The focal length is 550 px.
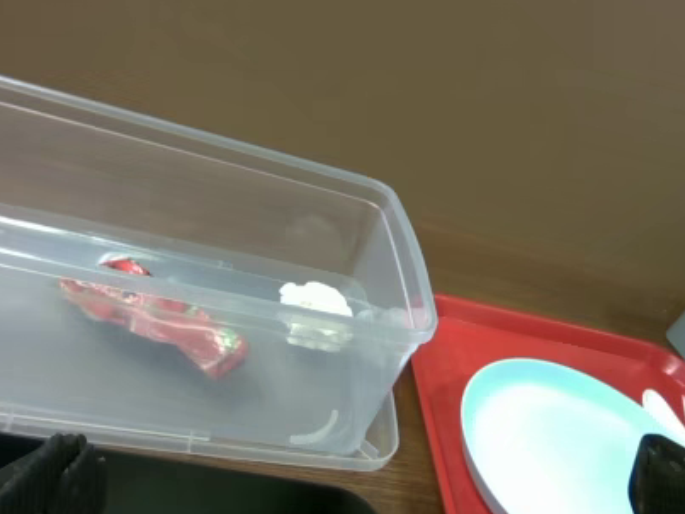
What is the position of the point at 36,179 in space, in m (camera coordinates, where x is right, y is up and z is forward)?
(-0.208, 0.053, 0.385)

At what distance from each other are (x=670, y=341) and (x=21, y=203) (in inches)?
24.10

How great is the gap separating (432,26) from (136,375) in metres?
0.43

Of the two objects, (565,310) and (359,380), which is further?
(565,310)

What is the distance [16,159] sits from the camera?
1.234ft

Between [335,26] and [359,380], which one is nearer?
[359,380]

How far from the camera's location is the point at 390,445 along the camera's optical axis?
323 millimetres

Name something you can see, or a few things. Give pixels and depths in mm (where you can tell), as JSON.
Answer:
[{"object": "clear tub", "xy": [384, 329]}, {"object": "white tissue wad", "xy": [317, 298]}, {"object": "pale blue plate", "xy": [570, 455], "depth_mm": 362}, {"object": "red snack wrapper", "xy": [155, 315], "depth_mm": 235}]

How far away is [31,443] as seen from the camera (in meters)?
0.22

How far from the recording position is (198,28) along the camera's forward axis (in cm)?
52.7

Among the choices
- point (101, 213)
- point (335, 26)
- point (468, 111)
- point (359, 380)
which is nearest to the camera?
point (359, 380)

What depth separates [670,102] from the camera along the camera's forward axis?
1.905ft

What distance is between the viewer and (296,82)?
0.56 metres

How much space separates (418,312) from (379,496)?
10.7 cm

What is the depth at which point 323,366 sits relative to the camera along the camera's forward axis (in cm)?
25.9

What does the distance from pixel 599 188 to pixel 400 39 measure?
288mm

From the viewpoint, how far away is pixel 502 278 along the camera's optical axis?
57.5cm

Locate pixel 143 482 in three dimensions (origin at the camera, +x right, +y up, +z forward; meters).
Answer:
(-0.083, -0.094, 0.231)
